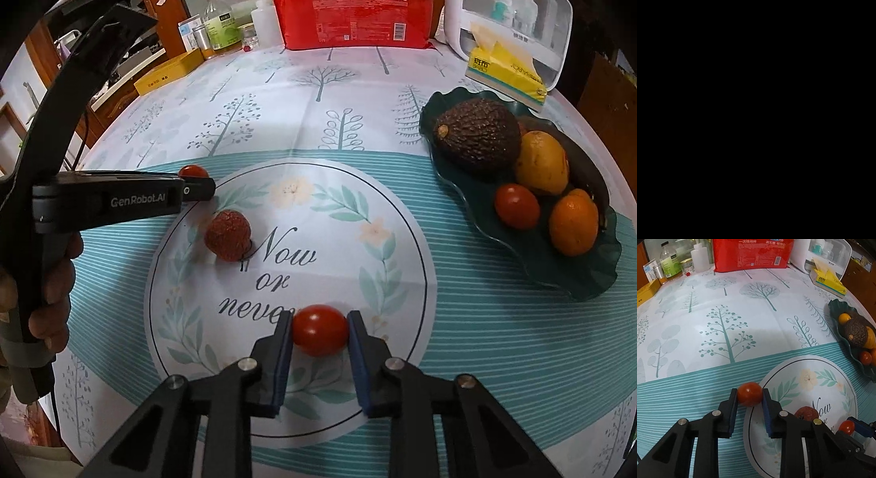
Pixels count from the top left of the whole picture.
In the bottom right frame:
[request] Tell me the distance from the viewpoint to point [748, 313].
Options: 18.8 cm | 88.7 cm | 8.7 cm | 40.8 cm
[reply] 18.8 cm
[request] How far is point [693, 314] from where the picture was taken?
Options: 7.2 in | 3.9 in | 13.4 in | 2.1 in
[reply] 7.2 in
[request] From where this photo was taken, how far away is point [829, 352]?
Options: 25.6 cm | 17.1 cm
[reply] 17.1 cm
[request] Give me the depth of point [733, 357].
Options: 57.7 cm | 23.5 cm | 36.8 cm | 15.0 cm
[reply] 15.0 cm
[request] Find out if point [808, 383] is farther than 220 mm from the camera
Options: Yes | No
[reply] No
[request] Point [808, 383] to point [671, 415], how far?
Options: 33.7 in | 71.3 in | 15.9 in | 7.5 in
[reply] 7.5 in
